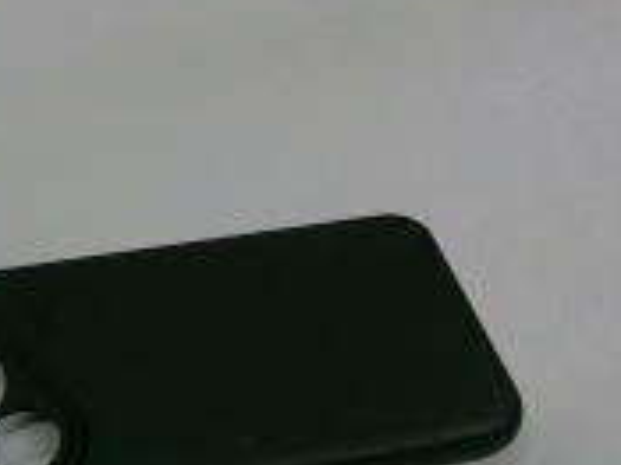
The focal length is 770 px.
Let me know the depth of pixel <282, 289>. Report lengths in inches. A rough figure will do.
Estimated at 8 inches.
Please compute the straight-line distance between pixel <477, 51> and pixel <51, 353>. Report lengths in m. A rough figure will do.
Straight line: 0.21 meters.
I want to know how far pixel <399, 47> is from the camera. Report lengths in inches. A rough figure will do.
Looks like 12 inches.
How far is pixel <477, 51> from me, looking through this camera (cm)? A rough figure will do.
Estimated at 32 centimeters.
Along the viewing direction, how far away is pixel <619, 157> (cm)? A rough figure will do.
Somewhere near 27 centimeters.
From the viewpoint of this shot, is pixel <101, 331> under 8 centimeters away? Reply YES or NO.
NO
